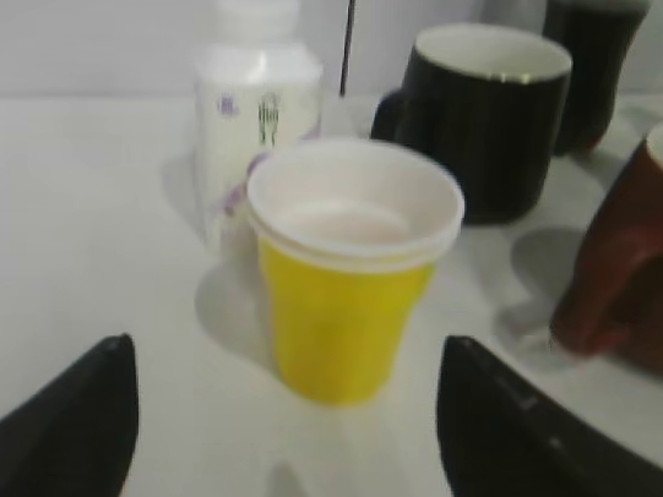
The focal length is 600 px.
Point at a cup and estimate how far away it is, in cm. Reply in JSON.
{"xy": [354, 218], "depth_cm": 23.2}
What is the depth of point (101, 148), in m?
0.389
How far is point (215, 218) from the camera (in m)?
0.290
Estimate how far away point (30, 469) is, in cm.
7.3
